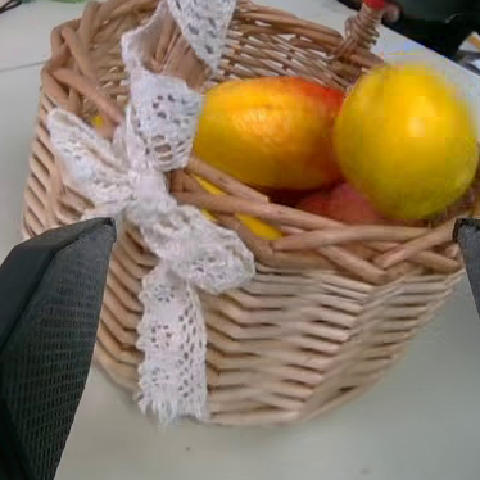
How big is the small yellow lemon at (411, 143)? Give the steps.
True size ≈ 5.2 cm
Edge pixels: (355, 87), (461, 193)
Size in the image = √((461 - 355)² + (193 - 87)²) = 150 px
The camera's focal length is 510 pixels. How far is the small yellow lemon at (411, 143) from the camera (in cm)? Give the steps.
Distance = focal length · true size / size in the image = 510 · 5.2 / 150 = 17.7 cm
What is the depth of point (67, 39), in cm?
18.4
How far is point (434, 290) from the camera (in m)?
0.173
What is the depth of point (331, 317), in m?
0.157
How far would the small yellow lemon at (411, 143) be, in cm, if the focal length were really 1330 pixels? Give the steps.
Distance = focal length · true size / size in the image = 1330 · 5.2 / 150 = 46.1 cm
